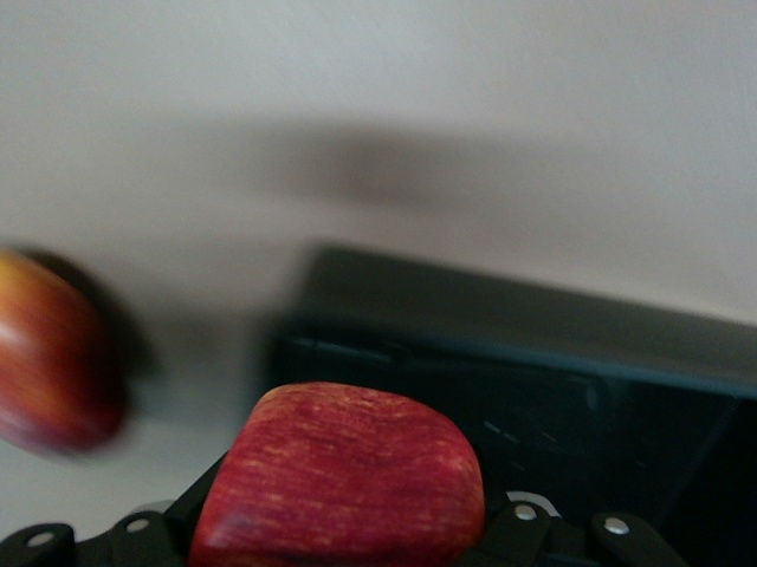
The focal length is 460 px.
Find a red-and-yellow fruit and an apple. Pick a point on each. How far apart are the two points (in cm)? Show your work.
Red-and-yellow fruit: at (49, 353), depth ≈ 20.9 cm
Apple: at (343, 484), depth ≈ 10.6 cm
Difference across the image ≈ 14.5 cm
Depth difference = 20.9 - 10.6 = 10.3 cm
Distance = √(difference across the image² + depth difference²) = √(14.5² + 10.3²) = 17.8 cm
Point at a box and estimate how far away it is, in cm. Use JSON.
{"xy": [531, 341], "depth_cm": 24.1}
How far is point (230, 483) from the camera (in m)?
0.103
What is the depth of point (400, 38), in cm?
20.8
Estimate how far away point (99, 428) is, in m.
0.228
